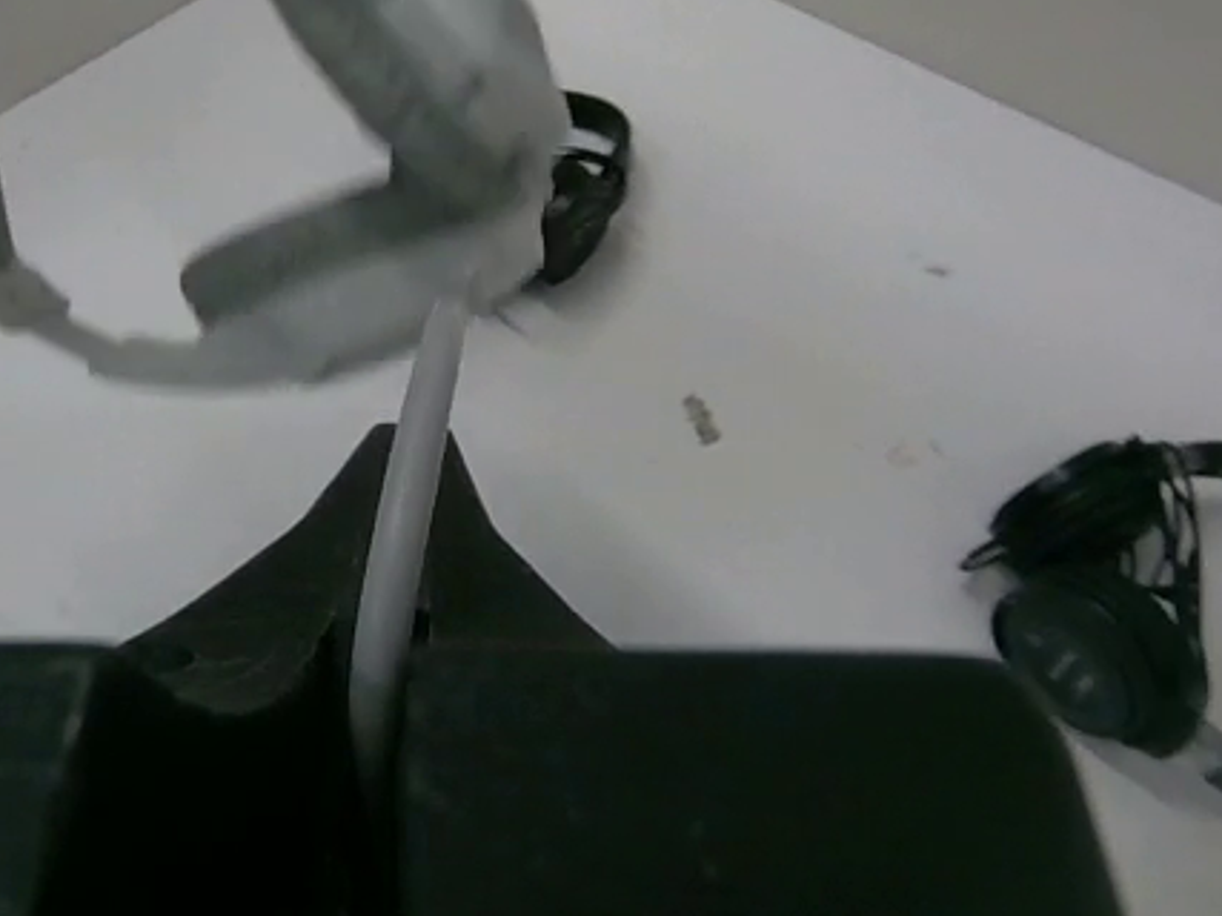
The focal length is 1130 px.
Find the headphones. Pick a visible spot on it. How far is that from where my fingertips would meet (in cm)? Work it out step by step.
Where the fingertips would meet: pixel (410, 451), depth ~ 14.9 cm
Headphones: pixel (1100, 622), depth ~ 43.3 cm
Ahead = object depth - fingertip depth = 43.3 - 14.9 = 28.4 cm
Right of the fingertips ~ 25.7 cm
Down from the fingertips ~ 10.4 cm
Total distance = sqrt(ahead**2 + right**2 + down**2) = sqrt(28.4**2 + 25.7**2 + 10.4**2) = 39.7 cm
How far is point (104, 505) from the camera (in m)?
0.598
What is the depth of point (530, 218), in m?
0.327
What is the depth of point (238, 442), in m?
0.614
